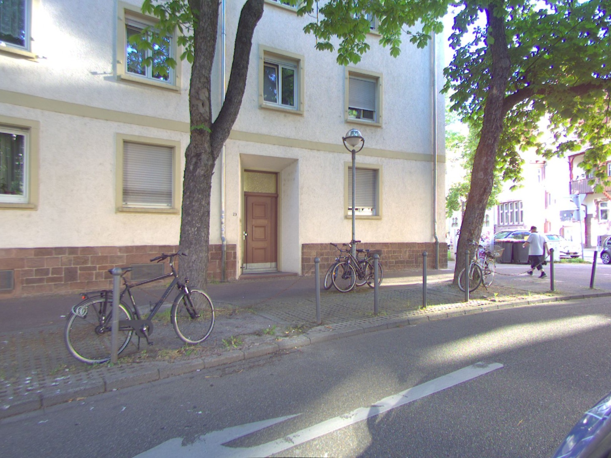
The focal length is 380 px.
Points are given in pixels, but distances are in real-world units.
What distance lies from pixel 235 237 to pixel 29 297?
15.6ft

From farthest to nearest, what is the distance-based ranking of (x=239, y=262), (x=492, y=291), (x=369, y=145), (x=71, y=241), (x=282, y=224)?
(x=369, y=145) → (x=282, y=224) → (x=239, y=262) → (x=492, y=291) → (x=71, y=241)

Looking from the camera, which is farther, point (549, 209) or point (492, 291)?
point (549, 209)

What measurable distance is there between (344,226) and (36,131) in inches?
332

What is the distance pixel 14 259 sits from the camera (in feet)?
24.3

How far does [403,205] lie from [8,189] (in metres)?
11.1

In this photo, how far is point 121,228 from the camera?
8.72 metres

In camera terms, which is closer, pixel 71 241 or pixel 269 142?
pixel 71 241

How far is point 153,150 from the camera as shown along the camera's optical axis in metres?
9.31

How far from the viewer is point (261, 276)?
35.3ft

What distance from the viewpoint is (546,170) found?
133 ft

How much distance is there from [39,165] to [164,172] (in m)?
2.62

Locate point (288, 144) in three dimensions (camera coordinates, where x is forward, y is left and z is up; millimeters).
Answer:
(11243, 494, 2430)

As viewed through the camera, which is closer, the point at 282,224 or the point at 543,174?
the point at 282,224

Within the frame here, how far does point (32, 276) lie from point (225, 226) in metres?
4.44

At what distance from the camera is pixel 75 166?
8.15m

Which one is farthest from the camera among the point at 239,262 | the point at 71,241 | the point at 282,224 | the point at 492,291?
the point at 282,224

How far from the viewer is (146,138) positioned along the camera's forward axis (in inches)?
356

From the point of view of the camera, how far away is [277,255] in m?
11.9

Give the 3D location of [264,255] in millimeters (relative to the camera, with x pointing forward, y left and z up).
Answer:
(11633, 1272, -797)

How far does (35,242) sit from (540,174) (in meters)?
46.5

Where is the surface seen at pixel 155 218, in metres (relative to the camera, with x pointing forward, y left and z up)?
(9.21, 3.67, 0.24)

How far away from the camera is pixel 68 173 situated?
26.5ft
